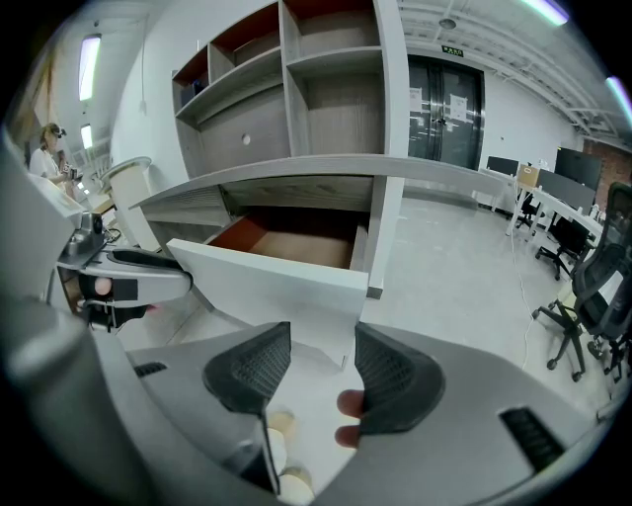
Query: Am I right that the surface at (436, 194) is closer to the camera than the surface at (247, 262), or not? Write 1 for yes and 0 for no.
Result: 0
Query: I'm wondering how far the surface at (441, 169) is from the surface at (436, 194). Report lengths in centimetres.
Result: approx. 314.1 cm
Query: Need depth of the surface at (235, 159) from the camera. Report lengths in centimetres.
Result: approx. 56.9 cm
